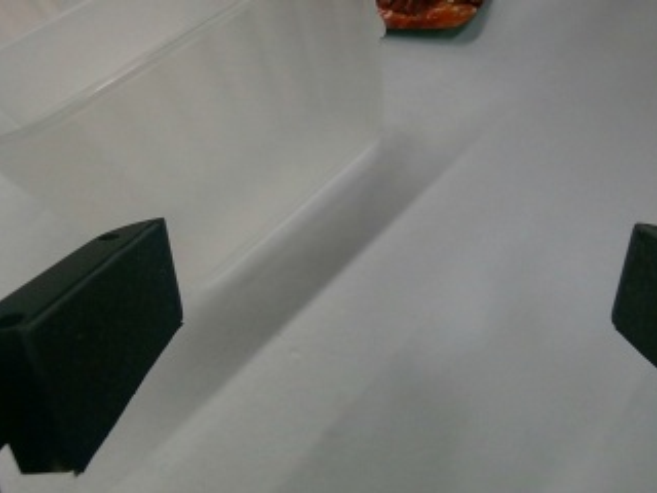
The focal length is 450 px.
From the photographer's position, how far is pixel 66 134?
116 millimetres

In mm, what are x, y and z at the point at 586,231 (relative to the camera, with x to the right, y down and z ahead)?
(99, -6, 163)

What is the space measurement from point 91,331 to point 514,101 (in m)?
0.210

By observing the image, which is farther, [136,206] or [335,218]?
[335,218]

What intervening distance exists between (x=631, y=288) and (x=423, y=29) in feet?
0.740

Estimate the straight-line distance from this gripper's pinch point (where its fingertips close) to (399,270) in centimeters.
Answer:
6.3

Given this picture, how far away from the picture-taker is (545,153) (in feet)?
0.619

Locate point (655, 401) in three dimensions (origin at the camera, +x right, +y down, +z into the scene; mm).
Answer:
(99, 47, 125)

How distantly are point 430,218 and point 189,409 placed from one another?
0.379 feet

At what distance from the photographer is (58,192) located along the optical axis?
0.413 feet

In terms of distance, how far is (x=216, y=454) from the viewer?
14.9cm

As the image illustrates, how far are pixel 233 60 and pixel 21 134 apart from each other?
0.057 metres

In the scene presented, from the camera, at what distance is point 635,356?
13.4cm

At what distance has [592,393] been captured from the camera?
13.1 centimetres

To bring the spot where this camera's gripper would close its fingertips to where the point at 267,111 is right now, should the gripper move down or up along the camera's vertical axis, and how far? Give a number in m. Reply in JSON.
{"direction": "up", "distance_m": 0.048}

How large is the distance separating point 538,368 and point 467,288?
0.121 ft

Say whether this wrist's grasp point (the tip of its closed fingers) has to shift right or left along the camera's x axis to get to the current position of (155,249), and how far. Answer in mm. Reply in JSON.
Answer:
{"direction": "left", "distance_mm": 48}

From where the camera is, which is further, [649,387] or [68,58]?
[68,58]

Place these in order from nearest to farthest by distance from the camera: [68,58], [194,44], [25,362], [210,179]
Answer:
[25,362] → [194,44] → [210,179] → [68,58]

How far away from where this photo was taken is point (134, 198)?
5.47 inches

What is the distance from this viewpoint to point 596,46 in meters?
0.221

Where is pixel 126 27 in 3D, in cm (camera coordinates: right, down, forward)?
(-10.9, -11.9, 25.0)

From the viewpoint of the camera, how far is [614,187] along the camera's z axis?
6.70 inches

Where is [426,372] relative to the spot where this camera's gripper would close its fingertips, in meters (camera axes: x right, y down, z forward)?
(0.014, 0.040, 0.037)

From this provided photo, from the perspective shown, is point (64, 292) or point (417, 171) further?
point (417, 171)

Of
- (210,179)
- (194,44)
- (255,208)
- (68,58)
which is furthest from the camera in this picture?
(68,58)

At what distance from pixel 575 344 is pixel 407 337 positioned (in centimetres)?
5.6
